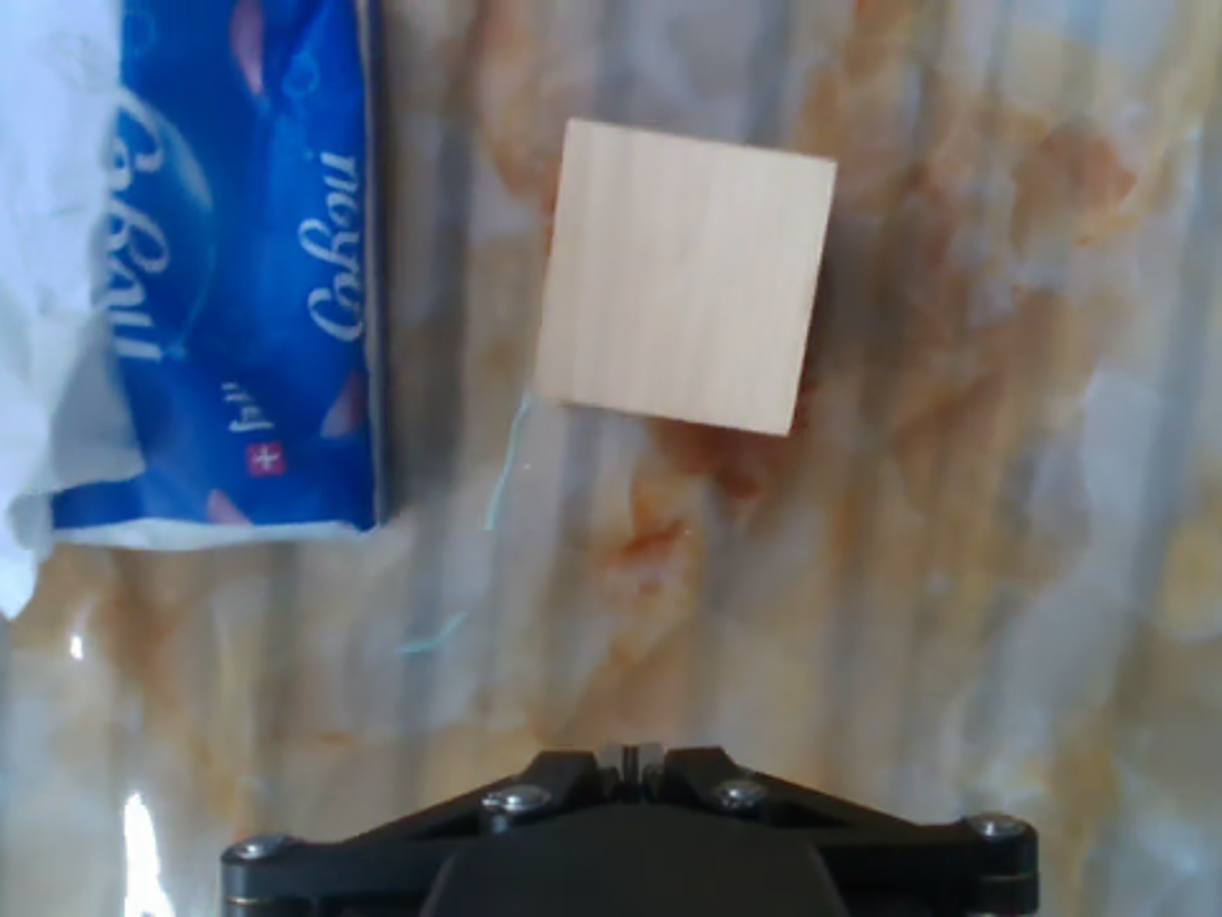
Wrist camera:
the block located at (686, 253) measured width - 5.8 centimeters.
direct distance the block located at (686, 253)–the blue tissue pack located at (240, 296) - 10.7 centimeters.
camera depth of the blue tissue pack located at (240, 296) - 27.3 centimeters.
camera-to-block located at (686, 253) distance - 25.1 centimeters.
